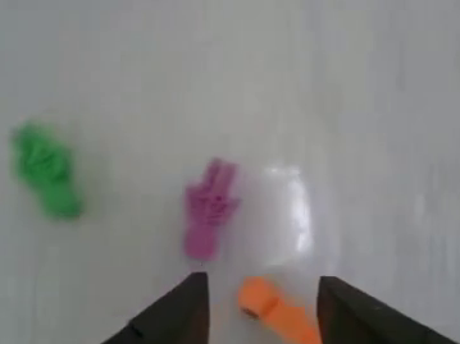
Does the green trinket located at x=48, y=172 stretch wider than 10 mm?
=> yes
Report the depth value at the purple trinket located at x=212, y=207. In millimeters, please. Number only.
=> 149
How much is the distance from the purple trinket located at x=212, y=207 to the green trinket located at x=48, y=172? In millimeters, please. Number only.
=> 58
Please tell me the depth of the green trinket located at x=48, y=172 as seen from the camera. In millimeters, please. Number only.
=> 143
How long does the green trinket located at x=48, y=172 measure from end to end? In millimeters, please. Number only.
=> 39
